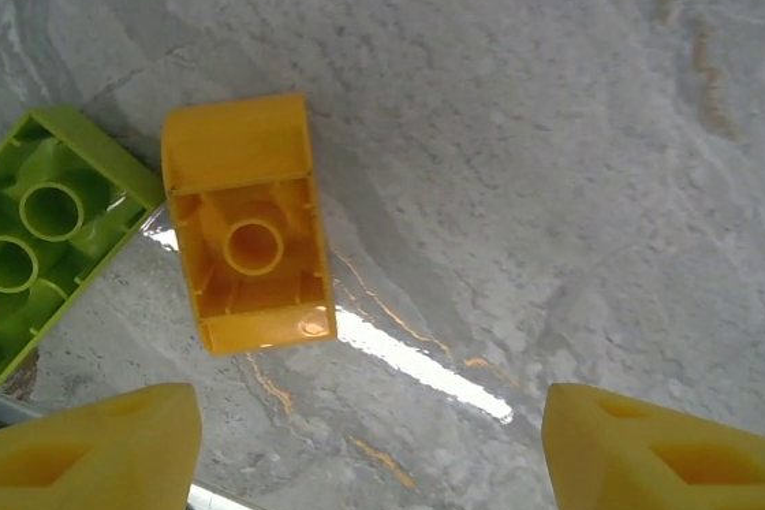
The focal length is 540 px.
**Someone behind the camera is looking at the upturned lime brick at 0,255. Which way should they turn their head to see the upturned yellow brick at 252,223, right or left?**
right

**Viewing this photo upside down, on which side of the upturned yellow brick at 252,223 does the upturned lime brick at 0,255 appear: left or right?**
right

